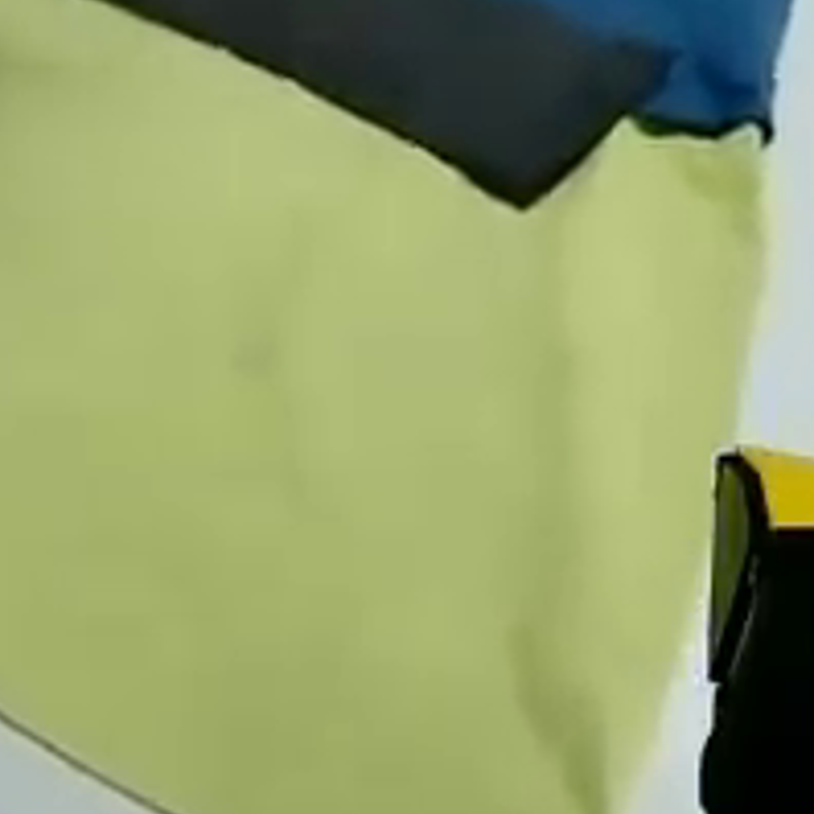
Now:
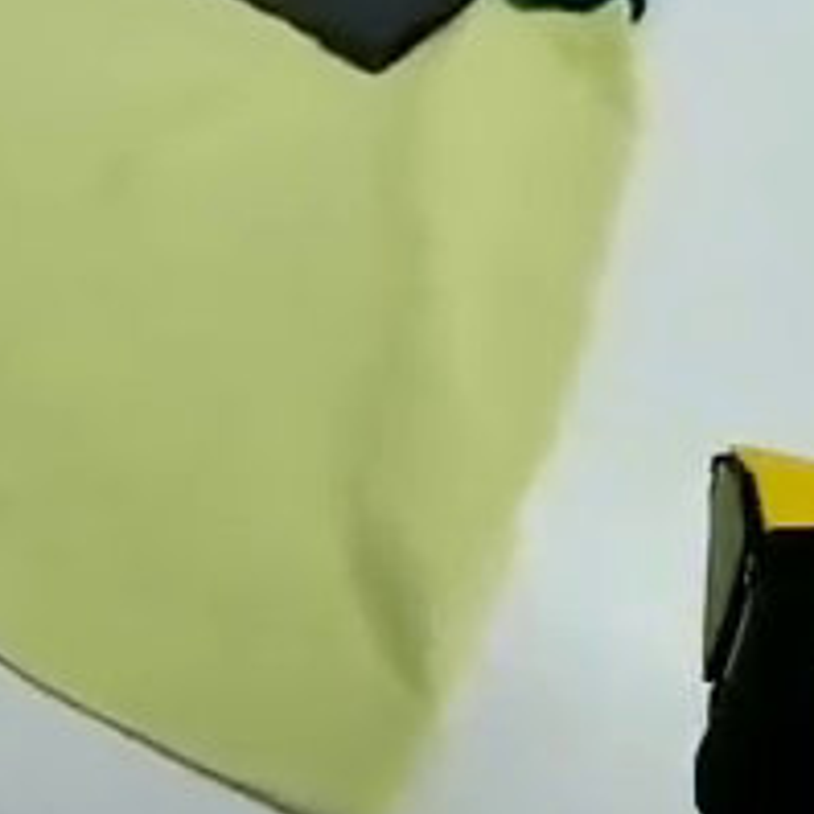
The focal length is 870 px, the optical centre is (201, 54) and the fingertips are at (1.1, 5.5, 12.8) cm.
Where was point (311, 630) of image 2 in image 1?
[473, 771]
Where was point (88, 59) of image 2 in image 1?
[205, 177]
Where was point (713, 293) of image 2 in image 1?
out of view
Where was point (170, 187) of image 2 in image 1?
[301, 317]
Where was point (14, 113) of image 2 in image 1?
[129, 230]
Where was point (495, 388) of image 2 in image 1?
[651, 539]
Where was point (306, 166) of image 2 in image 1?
[451, 308]
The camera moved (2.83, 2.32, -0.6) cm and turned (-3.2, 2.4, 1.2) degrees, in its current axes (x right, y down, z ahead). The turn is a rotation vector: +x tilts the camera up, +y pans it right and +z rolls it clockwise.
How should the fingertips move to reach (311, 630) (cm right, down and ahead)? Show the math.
Match in image 1: (473, 771)
Lens distortion: too large to triangulate
Estimated depth ≈ 14.5 cm
Right of the camera ≈ 2.2 cm
Down from the camera ≈ 11.5 cm
Offset = (right, down, depth) - fingertips = (2.2, 11.5, 14.5) - (1.1, 5.5, 12.8) = (1.1, 6.0, 1.7) cm
If I closed now, would that point be between the fingertips? no
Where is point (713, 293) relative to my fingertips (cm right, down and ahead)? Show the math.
Match in image 1: out of view, so can't triangulate
Estimated depth ≈ 18.6 cm
Right of the camera ≈ 12.9 cm
Down from the camera ≈ 6.1 cm
Offset = (right, down, depth) - fingertips = (12.9, 6.1, 18.6) - (1.1, 5.5, 12.8) = (11.8, 0.6, 5.8) cm
If I closed now, would that point be between the fingertips? no
